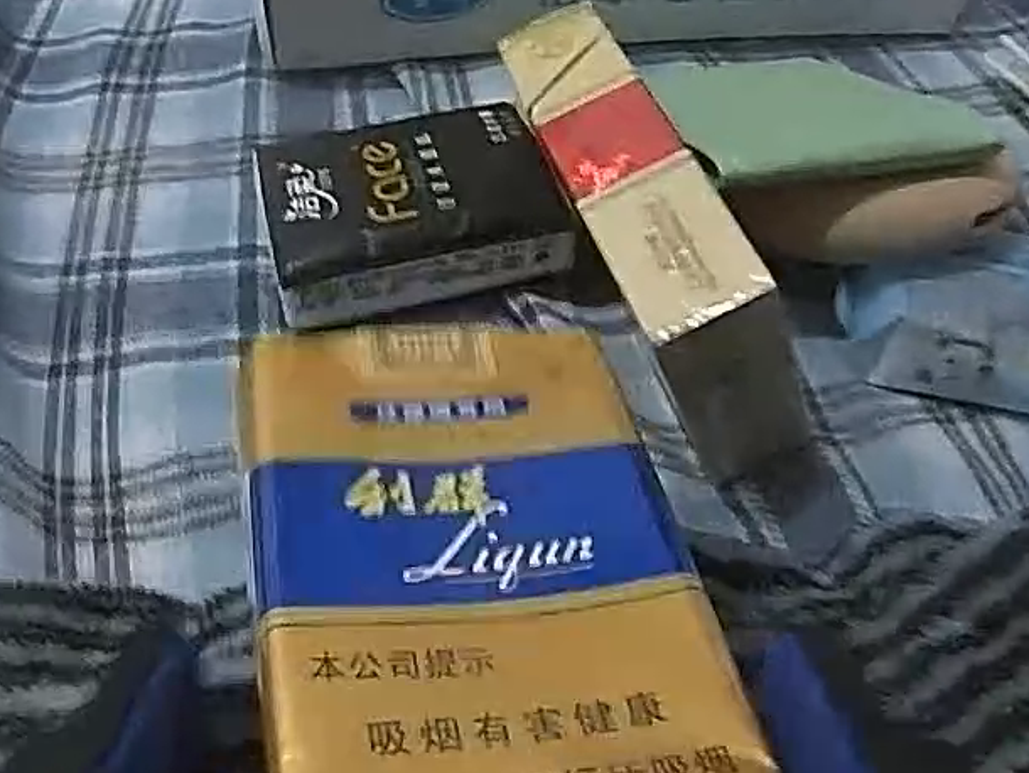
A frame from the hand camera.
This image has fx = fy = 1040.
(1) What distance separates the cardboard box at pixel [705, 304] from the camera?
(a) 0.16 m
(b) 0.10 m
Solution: a
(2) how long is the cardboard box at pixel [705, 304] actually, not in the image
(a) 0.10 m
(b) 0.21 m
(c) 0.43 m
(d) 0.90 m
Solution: a
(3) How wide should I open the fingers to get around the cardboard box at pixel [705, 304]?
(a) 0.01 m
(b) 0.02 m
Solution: b
